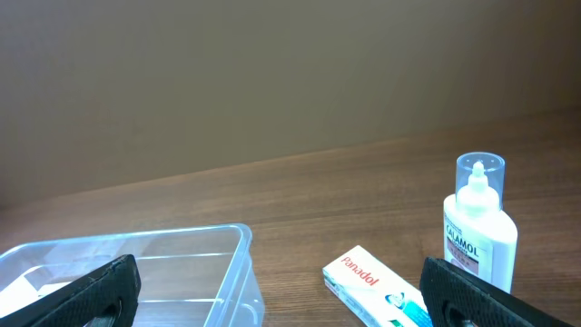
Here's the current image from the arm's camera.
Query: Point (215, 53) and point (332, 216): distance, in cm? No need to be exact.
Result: Looks like 37cm.
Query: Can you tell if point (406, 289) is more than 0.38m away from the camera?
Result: no
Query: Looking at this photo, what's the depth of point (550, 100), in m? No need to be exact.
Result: It's roughly 0.54m from the lens.
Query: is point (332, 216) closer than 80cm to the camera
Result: yes
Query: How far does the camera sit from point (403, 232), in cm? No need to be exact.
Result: I'd say 36cm.
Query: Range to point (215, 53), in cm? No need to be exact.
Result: Roughly 56cm from the viewpoint.
